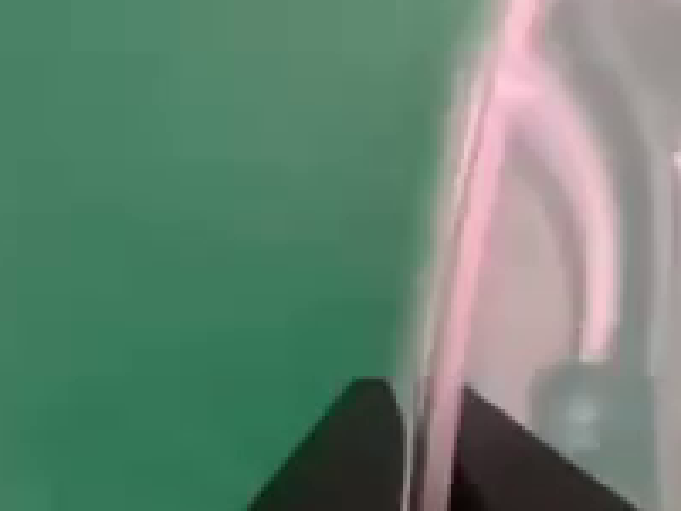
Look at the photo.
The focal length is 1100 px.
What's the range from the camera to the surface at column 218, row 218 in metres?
The camera is 0.178 m from the surface at column 218, row 218.
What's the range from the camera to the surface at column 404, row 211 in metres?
The camera is 0.178 m from the surface at column 404, row 211.
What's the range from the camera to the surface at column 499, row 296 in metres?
The camera is 0.176 m from the surface at column 499, row 296.
